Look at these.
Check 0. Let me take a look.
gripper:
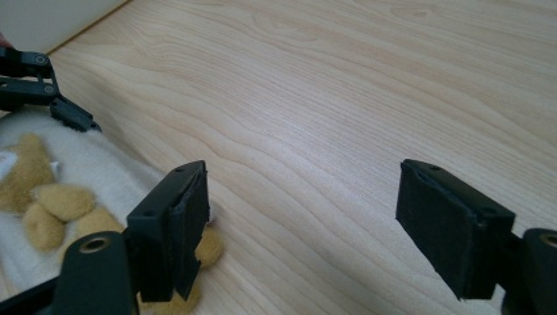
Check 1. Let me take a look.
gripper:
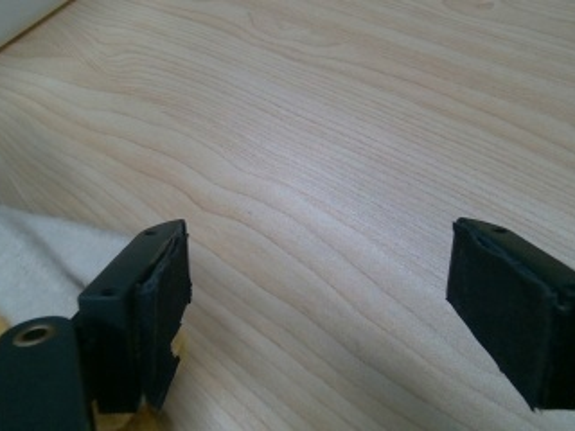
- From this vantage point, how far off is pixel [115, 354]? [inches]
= 2.6
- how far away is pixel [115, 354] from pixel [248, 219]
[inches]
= 4.6
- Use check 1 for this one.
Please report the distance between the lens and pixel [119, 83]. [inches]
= 10.0
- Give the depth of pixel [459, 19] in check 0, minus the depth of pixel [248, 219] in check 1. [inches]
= 1.6
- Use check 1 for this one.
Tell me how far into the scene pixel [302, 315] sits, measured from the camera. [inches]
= 6.1
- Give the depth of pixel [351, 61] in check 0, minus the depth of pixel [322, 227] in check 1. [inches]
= 1.8
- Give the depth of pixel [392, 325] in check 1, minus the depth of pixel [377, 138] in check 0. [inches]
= -1.3
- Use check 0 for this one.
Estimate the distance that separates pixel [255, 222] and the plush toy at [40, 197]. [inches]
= 4.6
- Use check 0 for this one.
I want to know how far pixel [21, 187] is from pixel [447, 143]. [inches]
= 9.5
